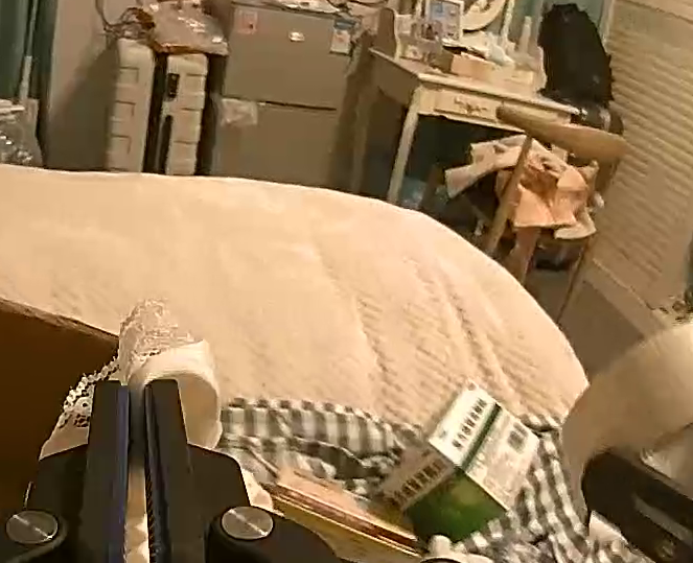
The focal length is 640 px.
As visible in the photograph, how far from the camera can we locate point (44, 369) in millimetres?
319

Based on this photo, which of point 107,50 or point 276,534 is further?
point 107,50

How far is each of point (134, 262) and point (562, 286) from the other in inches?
89.99

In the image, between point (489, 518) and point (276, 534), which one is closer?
point (276, 534)

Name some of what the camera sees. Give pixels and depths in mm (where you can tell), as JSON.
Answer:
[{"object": "checked cloth", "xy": [300, 429], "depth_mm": 483}, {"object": "tape roll", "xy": [675, 399]}, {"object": "white lacy cloth", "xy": [167, 356], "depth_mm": 123}, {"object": "cream cover", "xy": [257, 241], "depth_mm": 624}]

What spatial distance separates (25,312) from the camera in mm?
308

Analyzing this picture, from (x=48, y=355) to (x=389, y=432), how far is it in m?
0.293

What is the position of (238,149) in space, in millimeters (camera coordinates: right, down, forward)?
(-329, -410, 1959)

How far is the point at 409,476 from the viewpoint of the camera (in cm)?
43.6

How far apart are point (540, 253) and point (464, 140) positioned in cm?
70.0

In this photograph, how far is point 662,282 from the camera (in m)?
2.392

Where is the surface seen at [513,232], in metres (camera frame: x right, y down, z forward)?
(0.487, -0.129, 1.805)

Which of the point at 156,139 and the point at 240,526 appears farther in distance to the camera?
the point at 156,139

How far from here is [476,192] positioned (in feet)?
6.283

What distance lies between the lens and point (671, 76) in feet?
7.454

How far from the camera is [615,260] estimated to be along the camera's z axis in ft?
8.480

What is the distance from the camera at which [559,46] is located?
2408 mm

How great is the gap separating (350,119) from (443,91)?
0.410 m
